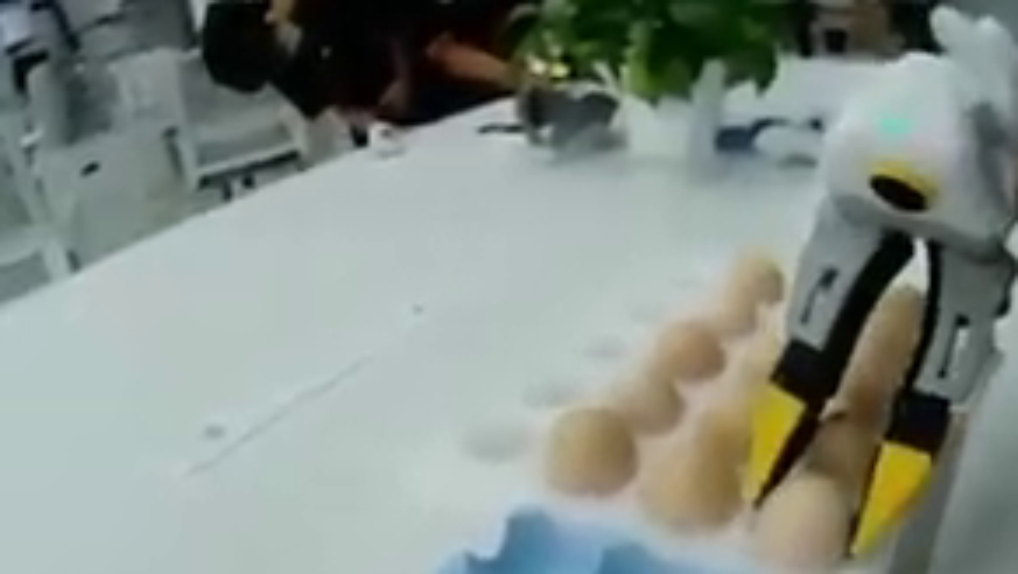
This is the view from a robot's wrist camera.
If this image loads line by line from the top down, which of the potted plant or the placed egg at column 589, row 449 appears on screen first?
The potted plant.
Would the potted plant be cut away before the middle if you cropped the photo bit by bit from its right side?
Yes.
